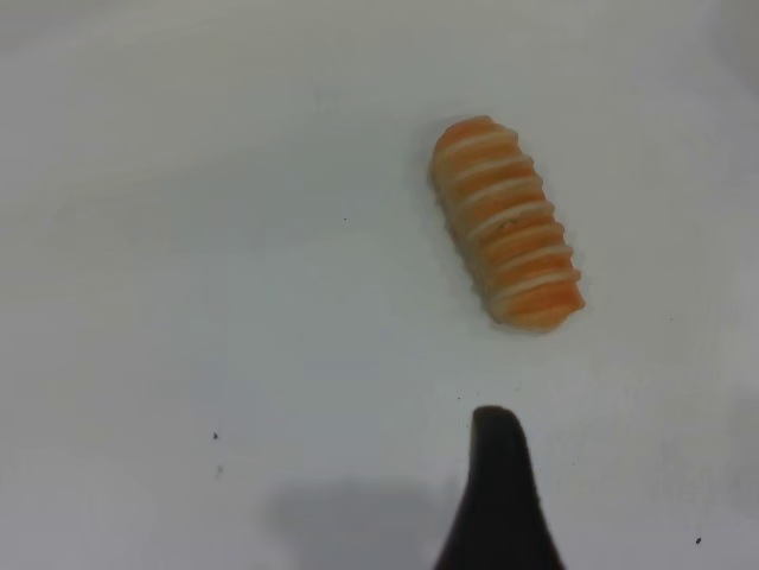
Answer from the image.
the bread at pixel column 509, row 221 maximum length - 14.7 cm
range to the bread at pixel column 509, row 221 - 45.1 cm
gripper opening for the bread at pixel column 509, row 221 - 6.5 cm
